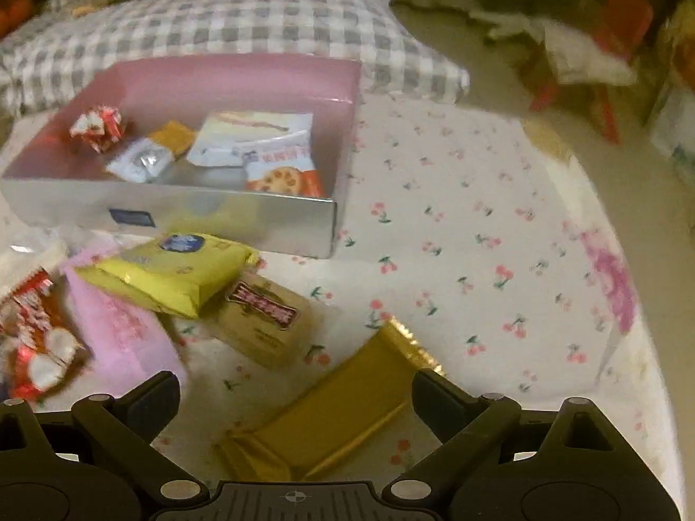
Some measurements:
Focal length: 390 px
[request] Sweeping a ruler's edge top-to-bottom across the picture, which object does it meet first, the tan packet located at (266, 323) or the gold bar packet located at (332, 423)?
[reply] the tan packet
[request] Measuring in pixels up from the bottom edge of the photo, is the gold bar packet located at (332, 423) at a greater height than the tan packet located at (266, 323)?
[reply] no
